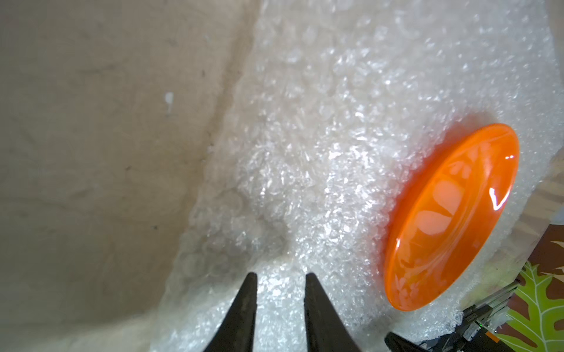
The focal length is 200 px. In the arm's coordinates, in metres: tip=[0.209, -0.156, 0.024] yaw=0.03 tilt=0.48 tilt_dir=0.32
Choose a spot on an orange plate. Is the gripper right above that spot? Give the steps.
Orange plate: pixel (451, 207)
Where the gripper would land: (269, 264)
Error right in the image ≈ 0.168 m
Error up in the image ≈ -0.005 m (as if seen from straight overhead; perspective puts the point's pixel above the landing spot)
Image right, in the arm's axes = (cos(yaw), sin(yaw)) = (cos(0.03), sin(0.03)) = (1.000, 0.030)
Image up, in the arm's axes = (-sin(yaw), cos(yaw)) = (-0.030, 1.000)
Move = error right * image right + error up * image up = 0.168 * (1.000, 0.030) + (-0.005) * (-0.030, 1.000) = (0.168, 0.000) m
New position = tip + move = (0.209, -0.156) + (0.168, 0.000) = (0.377, -0.156) m
Distance to move = sqrt(0.168^2 + 0.000^2) = 0.168 m
Lined up (within 0.02 m)? 0.168 >= 0.02, so no
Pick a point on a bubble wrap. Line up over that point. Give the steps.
Bubble wrap: pixel (363, 76)
Where the gripper would land: (269, 264)
Error right in the image ≈ 0.046 m
Error up in the image ≈ 0.089 m
Image right, in the arm's axes = (cos(yaw), sin(yaw)) = (cos(0.03), sin(0.03)) = (1.000, 0.030)
Image up, in the arm's axes = (-sin(yaw), cos(yaw)) = (-0.030, 1.000)
Move = error right * image right + error up * image up = 0.046 * (1.000, 0.030) + 0.089 * (-0.030, 1.000) = (0.043, 0.090) m
New position = tip + move = (0.209, -0.156) + (0.043, 0.090) = (0.252, -0.066) m
Distance to move = sqrt(0.043^2 + 0.090^2) = 0.100 m
Lined up already (within 0.02 m)? 0.100 >= 0.02, so no
